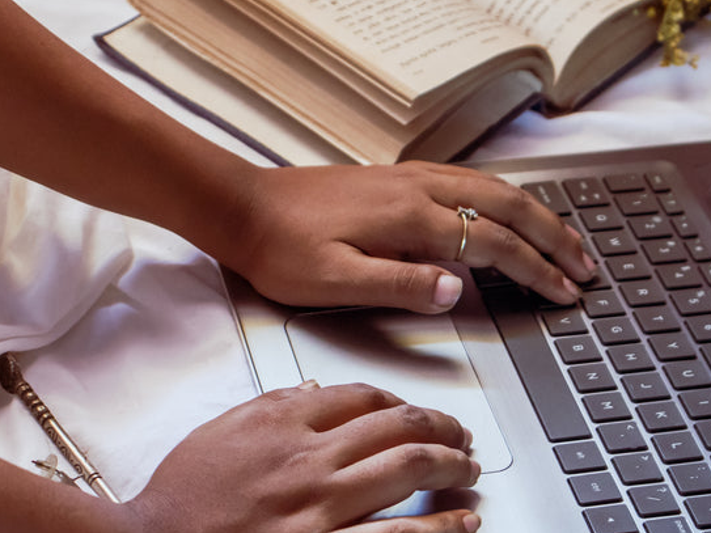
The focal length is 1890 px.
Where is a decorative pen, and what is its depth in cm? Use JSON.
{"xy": [50, 423], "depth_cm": 85.0}
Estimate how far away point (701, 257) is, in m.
0.96
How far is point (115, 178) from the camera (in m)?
0.91
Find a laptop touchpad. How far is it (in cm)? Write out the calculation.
Location: (400, 367)
Endpoints: (295, 317), (510, 456)
Size in the image = sqrt((510 - 295)**2 + (456 - 317)**2) = 256 px
True size ~ 12.2 cm
Distance from the camera = focal length * true size / size in the image = 1890 * 12.2 / 256 = 90.1 cm
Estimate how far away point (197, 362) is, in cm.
89.8
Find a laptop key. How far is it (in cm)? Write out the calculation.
Location: (537, 368)
Endpoints: (496, 290), (574, 439)
Size in the image = sqrt((574 - 496)**2 + (439 - 290)**2) = 168 px
True size ~ 7.9 cm
Distance from the camera = focal length * true size / size in the image = 1890 * 7.9 / 168 = 88.9 cm
